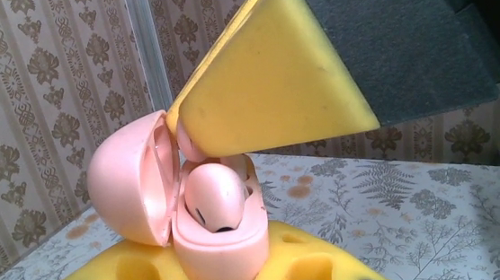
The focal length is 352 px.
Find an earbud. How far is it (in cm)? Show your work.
Position in the image: (214, 199)
Opposite edges: (190, 172), (241, 219)
Span in pixels = sqrt((241 - 190)**2 + (219 - 172)**2) = 69 px
Actual span ~ 1.4 cm
Distance = focal length * actual span / span in pixels = 352 * 1.4 / 69 = 7.1 cm
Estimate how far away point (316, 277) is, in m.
0.070
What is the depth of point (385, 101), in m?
0.070
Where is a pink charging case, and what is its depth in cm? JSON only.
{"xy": [226, 253], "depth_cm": 6.3}
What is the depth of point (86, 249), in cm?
58.8
